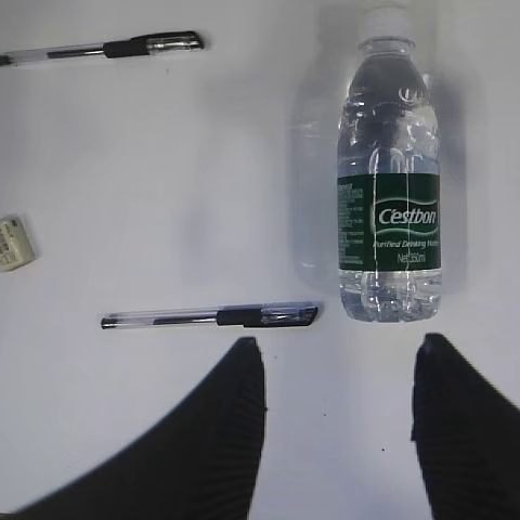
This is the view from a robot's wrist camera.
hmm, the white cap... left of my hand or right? Right.
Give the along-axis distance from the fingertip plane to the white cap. 222 mm.
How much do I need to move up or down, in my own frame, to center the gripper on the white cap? 62 mm up.
